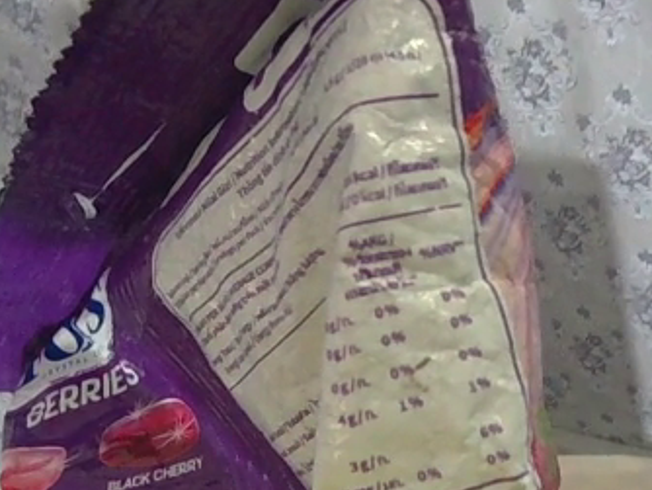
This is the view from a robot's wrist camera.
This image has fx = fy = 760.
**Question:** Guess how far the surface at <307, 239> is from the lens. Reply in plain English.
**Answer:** I'd say 8 cm.

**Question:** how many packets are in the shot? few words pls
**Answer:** Just one packet

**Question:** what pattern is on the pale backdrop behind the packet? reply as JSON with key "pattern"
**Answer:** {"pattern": "floral"}

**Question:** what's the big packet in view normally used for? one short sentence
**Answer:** It is normally used to hold candy or similar sweets.

